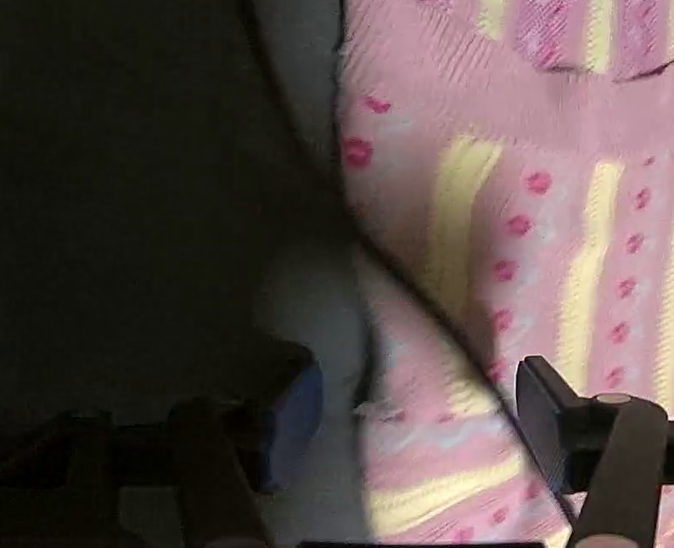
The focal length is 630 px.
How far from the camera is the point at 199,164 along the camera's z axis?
5.18 inches

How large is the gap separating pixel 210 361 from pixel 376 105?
7.0cm

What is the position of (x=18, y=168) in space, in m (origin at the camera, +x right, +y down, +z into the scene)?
(-0.065, -0.020, 0.116)

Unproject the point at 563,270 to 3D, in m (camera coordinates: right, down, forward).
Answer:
(0.066, 0.000, 0.179)

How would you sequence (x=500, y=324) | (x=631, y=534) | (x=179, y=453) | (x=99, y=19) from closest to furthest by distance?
1. (x=631, y=534)
2. (x=179, y=453)
3. (x=99, y=19)
4. (x=500, y=324)

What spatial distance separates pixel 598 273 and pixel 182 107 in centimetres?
13.5

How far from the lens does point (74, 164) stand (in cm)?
12.0

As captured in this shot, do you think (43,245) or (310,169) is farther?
(310,169)

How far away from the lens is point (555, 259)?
0.176 meters

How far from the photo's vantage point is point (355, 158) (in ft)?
0.473

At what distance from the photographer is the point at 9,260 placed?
0.117 metres

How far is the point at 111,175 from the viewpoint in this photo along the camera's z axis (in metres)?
0.124

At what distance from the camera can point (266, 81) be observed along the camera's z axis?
13.5 centimetres

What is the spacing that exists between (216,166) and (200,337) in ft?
0.121

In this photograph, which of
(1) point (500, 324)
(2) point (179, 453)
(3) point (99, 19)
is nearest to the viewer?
(2) point (179, 453)

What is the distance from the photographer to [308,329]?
14.6 centimetres

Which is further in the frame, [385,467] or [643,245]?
[643,245]

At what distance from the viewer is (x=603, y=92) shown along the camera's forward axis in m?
0.178

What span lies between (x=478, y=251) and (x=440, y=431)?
1.90 inches

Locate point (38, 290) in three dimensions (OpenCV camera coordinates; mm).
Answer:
(-62, 4, 120)

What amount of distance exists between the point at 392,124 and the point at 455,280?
0.043 metres

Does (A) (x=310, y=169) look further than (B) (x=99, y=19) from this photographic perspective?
Yes

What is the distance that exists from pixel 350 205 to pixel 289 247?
18 millimetres
